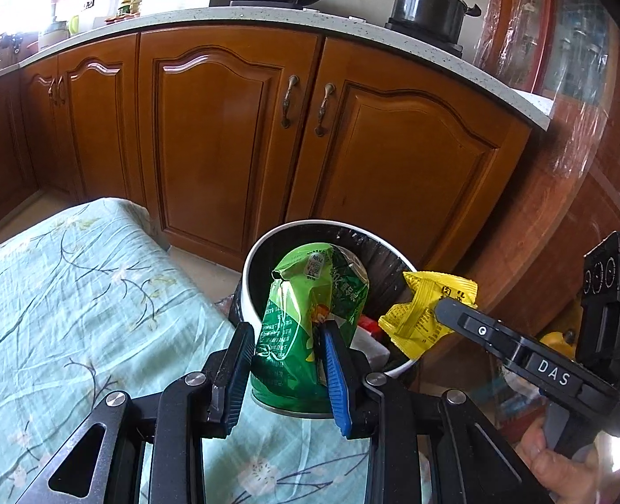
### Next, the distance between the surface at column 236, row 120 and the surface at column 326, row 59.
[A] 3.5 in [B] 9.1 in [C] 5.7 in
B

### depth of the surface at column 236, row 120
[A] 20.5 in [B] 10.6 in [C] 76.6 in [D] 39.6 in
A

### Distance of the surface at column 100, row 343 from the lens?
[A] 6.8 in [B] 3.5 in
A

### the camera and the surface at column 124, row 267 less than 5 in apart?
[A] No [B] Yes
A

### Pick the nearer of the surface at column 444, row 348 and the surface at column 322, row 39.
[A] the surface at column 444, row 348 [B] the surface at column 322, row 39
B

### How far into the scene is the surface at column 326, row 59, counting from the camera?
[A] 30.9 in [B] 16.1 in [C] 59.2 in [D] 8.4 in
B

### How far from the camera would you say the surface at column 157, row 297 is?
[A] 2.7 in [B] 4.0 in [C] 5.9 in [D] 8.7 in
D

